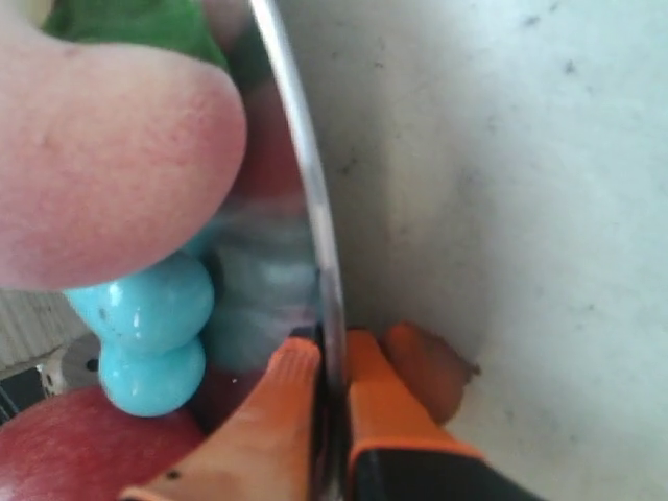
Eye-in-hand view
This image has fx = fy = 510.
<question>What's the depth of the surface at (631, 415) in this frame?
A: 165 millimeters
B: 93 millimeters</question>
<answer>B</answer>
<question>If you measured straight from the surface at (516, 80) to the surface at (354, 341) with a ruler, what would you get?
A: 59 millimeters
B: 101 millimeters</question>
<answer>A</answer>
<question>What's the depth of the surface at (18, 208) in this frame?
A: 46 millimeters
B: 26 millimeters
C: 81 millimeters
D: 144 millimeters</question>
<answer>C</answer>
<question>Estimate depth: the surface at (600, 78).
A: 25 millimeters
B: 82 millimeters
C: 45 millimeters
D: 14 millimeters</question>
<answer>B</answer>
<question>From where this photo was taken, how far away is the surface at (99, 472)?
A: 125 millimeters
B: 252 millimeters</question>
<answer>A</answer>
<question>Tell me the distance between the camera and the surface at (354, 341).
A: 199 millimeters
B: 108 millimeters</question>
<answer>B</answer>
